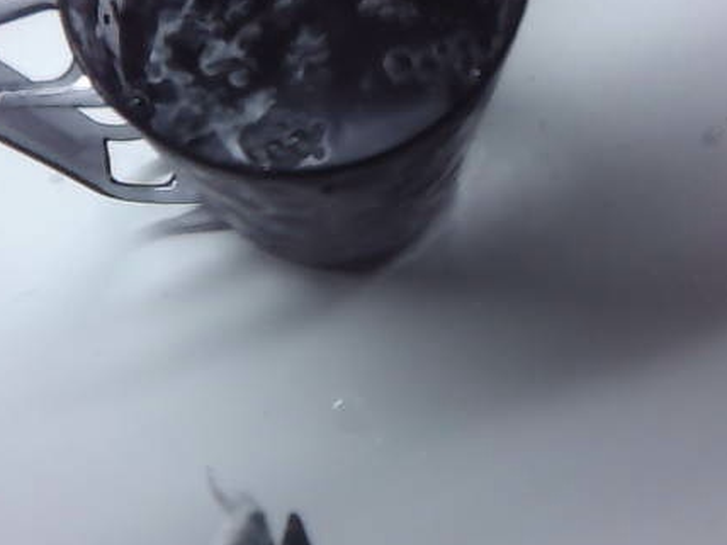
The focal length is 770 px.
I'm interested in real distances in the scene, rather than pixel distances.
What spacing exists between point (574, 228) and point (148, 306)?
0.117 meters

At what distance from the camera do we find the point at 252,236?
0.194 m

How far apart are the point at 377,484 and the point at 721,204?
118 mm

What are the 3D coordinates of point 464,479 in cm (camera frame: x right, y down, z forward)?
(2.6, 5.3, 20.0)

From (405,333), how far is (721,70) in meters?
0.115

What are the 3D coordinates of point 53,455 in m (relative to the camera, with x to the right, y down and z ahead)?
(-0.081, 0.048, 0.202)

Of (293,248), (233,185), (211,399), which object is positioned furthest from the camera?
(211,399)

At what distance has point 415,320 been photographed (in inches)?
8.12

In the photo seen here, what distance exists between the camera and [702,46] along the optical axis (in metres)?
0.216

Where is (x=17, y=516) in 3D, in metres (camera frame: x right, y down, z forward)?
(-0.089, 0.063, 0.200)

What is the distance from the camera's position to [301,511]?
0.654 feet

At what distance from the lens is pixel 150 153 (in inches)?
8.39

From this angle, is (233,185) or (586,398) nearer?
(233,185)

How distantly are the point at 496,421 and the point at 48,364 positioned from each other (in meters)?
0.119

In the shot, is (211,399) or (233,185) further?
(211,399)

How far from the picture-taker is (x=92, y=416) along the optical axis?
0.667ft

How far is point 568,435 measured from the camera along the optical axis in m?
0.201

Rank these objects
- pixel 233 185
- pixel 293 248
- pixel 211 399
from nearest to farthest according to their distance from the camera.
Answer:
pixel 233 185 → pixel 293 248 → pixel 211 399

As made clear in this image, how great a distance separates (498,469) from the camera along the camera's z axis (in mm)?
200

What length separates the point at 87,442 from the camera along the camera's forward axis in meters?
0.202

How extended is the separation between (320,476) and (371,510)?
0.61 inches

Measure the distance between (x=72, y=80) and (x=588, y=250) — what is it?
0.138m

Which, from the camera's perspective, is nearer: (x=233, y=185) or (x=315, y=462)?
(x=233, y=185)
